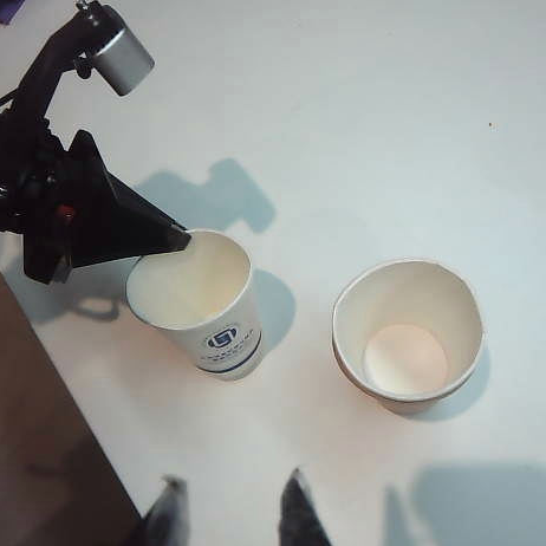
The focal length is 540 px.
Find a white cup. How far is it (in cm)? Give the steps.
Pixel: (200, 303)
Opposite edges: (158, 255), (261, 341)
Apparent size = sqrt((261 - 158)**2 + (341 - 255)**2) = 134 px
Physical size ~ 8.8 cm
Depth = focal length * physical size / apparent size = 540 * 8.8 / 134 = 35.5 cm
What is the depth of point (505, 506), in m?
0.315
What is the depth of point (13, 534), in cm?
111.5
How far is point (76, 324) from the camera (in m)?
0.423
